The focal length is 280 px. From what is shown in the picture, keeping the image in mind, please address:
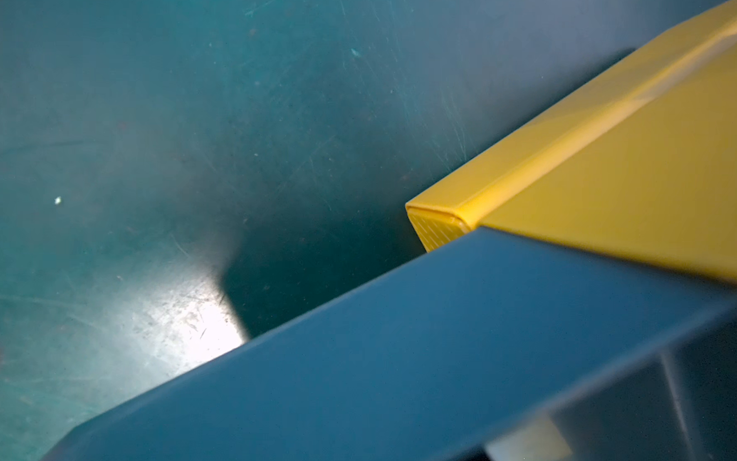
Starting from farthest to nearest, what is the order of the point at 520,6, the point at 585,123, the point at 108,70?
the point at 520,6 → the point at 108,70 → the point at 585,123

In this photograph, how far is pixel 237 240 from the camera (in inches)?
5.95

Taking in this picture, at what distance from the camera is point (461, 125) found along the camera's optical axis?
0.171 m

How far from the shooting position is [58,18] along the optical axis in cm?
12.7

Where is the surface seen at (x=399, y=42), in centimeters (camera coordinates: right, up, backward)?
(1.8, 10.0, -16.0)

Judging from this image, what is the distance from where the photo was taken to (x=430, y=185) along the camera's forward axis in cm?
17.1

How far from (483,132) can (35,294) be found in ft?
0.836

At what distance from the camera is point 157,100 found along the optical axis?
0.452ft

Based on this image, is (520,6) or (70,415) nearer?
(70,415)

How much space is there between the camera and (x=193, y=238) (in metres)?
0.147

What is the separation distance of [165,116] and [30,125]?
0.194 ft

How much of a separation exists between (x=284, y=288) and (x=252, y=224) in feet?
0.125

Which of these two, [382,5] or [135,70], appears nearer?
[135,70]

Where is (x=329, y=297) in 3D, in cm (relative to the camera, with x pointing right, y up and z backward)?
(-2.3, -3.6, -16.4)

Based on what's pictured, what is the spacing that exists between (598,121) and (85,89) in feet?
0.738

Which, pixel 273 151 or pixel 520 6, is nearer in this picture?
pixel 273 151

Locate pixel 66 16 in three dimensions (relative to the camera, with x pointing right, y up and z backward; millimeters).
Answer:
(-143, 94, -127)

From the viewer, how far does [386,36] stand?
0.158m

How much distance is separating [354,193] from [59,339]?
0.168 metres

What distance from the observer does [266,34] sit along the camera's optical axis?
0.145 metres

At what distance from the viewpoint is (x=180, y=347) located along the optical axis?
150mm

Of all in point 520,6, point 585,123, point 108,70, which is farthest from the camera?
point 520,6

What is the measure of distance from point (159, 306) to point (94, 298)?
0.100ft
